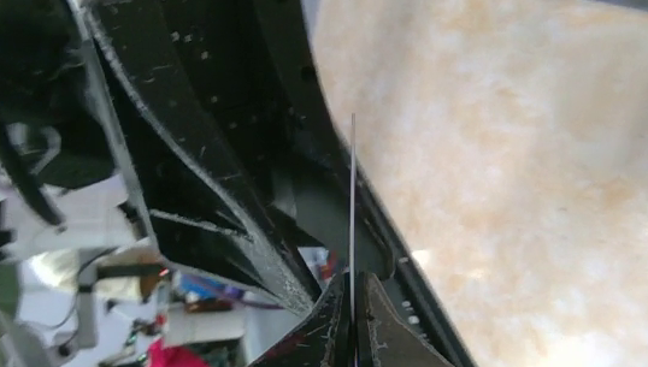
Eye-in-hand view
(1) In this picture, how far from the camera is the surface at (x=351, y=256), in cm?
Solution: ~16.5 cm
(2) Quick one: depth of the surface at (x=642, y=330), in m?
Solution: ~0.253 m
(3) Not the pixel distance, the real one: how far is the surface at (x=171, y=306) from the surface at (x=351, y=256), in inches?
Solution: ~39.2 in
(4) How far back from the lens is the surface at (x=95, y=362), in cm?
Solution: ~296.9 cm
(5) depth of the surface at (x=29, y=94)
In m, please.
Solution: ~0.253 m
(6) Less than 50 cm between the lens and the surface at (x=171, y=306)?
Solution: no
